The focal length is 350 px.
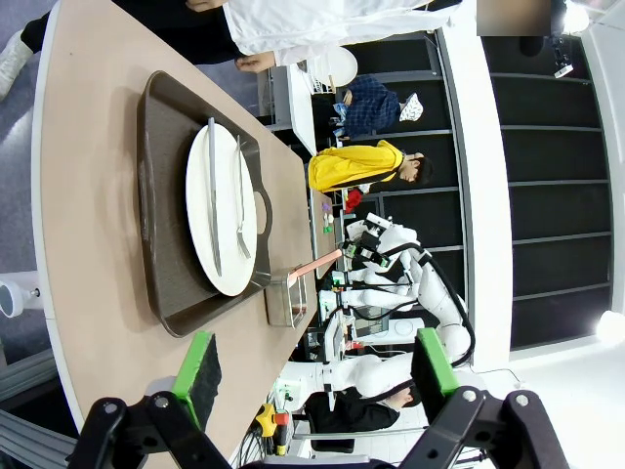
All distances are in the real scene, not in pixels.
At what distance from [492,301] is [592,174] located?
2.373 m

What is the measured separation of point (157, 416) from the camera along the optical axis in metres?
0.090

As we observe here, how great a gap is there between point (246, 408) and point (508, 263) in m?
4.539

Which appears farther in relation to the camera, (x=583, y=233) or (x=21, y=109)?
(x=583, y=233)

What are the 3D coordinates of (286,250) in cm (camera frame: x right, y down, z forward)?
(-6.6, 2.9, 96.0)

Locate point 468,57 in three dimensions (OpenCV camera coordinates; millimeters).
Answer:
(2190, -2546, 4158)

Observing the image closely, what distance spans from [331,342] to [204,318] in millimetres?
2157

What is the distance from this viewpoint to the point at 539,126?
3996 millimetres

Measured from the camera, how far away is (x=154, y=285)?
12.73 inches

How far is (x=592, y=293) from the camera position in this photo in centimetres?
393.7

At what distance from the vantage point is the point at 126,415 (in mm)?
89

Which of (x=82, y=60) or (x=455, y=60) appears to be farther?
(x=455, y=60)

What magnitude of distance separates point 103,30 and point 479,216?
4.674 metres

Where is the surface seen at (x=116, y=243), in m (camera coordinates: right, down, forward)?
(-0.180, 0.004, 0.296)

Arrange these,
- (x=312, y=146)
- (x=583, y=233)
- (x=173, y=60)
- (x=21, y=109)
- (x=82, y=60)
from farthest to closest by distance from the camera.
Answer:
1. (x=583, y=233)
2. (x=312, y=146)
3. (x=21, y=109)
4. (x=173, y=60)
5. (x=82, y=60)

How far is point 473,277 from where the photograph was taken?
4.377 m

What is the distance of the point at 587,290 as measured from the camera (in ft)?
12.980

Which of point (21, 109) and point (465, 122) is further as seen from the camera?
point (465, 122)

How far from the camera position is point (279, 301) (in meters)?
0.720

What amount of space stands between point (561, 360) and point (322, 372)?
441.5cm

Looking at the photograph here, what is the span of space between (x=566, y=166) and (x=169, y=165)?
520.8cm

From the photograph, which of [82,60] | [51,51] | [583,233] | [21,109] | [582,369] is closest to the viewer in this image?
[51,51]

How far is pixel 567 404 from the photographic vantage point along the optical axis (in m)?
2.882
